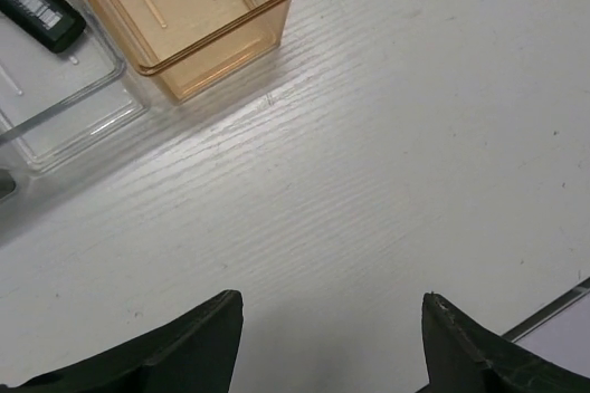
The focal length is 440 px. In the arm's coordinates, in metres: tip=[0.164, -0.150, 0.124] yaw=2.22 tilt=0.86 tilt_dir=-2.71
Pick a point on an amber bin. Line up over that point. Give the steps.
Amber bin: pixel (187, 32)
Going straight down, the gripper lands at: (291, 270)
Error right in the image: about -0.057 m
Error up in the image: about 0.132 m
Image right, in the arm's axes = (cos(yaw), sin(yaw)) = (cos(2.22), sin(2.22)) = (-0.605, 0.797)
Image up, in the arm's axes = (-sin(yaw), cos(yaw)) = (-0.797, -0.605)
Move = error right * image right + error up * image up = -0.057 * (-0.605, 0.797) + 0.132 * (-0.797, -0.605) = (-0.071, -0.125) m
Target = tip + move = (0.164, -0.150) + (-0.071, -0.125) = (0.093, -0.275) m
Length of the move = sqrt((-0.071)^2 + (-0.125)^2) = 0.144 m
Lined up before moving (within 0.02 m)? 0.144 >= 0.02, so no
